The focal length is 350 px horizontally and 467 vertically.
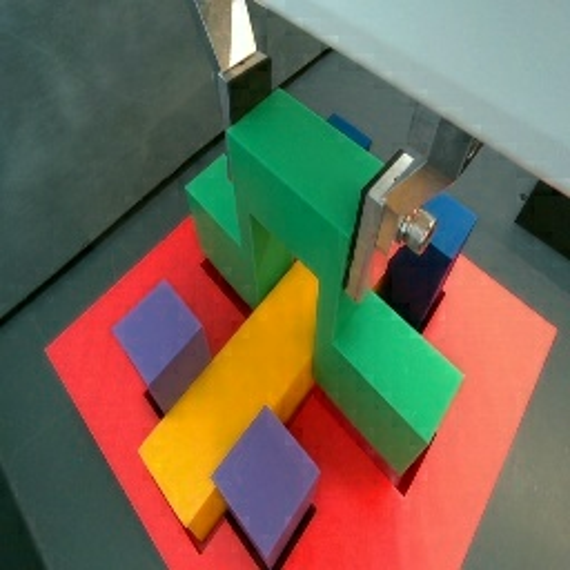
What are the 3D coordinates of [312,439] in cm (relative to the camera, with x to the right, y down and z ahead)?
(1.9, 6.2, 19.0)

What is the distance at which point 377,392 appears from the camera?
0.151m

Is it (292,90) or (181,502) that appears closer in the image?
(181,502)

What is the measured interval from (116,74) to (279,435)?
0.303 m

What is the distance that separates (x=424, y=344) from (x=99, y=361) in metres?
0.184

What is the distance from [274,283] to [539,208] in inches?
10.13

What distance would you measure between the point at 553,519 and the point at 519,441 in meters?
0.037

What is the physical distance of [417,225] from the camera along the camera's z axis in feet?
0.337

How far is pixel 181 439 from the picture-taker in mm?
160

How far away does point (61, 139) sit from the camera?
0.298 meters

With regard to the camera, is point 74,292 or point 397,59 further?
point 74,292

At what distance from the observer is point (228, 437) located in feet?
0.527

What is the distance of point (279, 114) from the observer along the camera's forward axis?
5.68 inches

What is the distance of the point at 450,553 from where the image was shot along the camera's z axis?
0.166m

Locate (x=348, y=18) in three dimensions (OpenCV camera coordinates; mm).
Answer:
(14, -41, 71)

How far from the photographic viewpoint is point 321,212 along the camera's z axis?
12.0 cm

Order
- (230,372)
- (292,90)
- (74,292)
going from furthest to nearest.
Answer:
(292,90)
(74,292)
(230,372)

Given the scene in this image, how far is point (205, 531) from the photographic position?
0.544 ft

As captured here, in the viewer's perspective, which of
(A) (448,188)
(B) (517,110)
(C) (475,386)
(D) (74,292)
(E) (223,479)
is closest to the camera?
(B) (517,110)

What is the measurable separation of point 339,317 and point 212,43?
0.095 metres

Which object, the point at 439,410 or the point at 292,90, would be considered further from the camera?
the point at 292,90

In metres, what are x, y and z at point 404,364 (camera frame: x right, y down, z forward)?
(0.056, 0.026, 0.156)

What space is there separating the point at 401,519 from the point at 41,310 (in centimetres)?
29.6
